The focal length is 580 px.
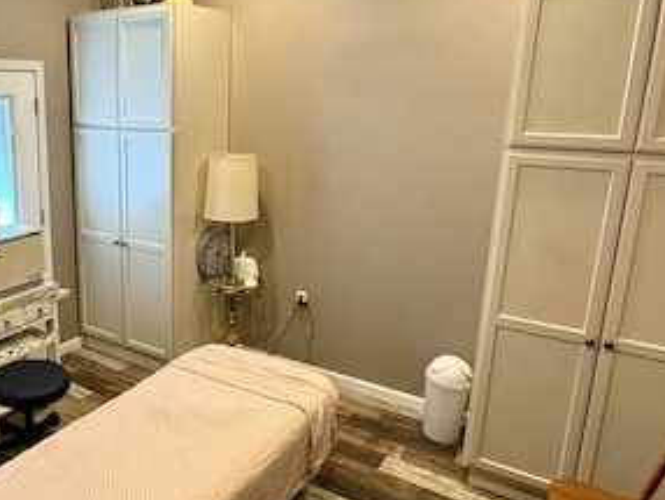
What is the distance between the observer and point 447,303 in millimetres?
3304

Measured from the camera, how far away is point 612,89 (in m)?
2.37

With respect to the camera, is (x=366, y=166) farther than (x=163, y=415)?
Yes

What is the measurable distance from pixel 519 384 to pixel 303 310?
4.29ft

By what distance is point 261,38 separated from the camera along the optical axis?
3.35m

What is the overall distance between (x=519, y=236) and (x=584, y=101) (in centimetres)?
54

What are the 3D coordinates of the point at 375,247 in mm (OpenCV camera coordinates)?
(180, -20, 3382)

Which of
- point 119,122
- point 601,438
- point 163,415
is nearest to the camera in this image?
point 163,415

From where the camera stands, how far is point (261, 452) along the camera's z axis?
203cm

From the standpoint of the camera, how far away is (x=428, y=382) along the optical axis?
3.17m

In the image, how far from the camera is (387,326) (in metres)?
3.46

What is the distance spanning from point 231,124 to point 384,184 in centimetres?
100

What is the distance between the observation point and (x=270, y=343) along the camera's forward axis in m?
3.79

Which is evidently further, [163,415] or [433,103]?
[433,103]

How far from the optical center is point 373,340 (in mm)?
3516

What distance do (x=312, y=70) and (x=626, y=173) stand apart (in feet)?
5.22

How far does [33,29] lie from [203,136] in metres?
1.18

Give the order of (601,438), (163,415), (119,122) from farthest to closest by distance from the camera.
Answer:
(119,122), (601,438), (163,415)

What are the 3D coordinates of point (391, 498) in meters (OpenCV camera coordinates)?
(0.21, 1.09, 2.77)

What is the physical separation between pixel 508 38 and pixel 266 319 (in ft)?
6.67

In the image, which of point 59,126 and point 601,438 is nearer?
point 601,438

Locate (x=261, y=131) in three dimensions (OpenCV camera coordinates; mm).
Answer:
(-457, -715, 3474)

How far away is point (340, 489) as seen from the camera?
2767 mm
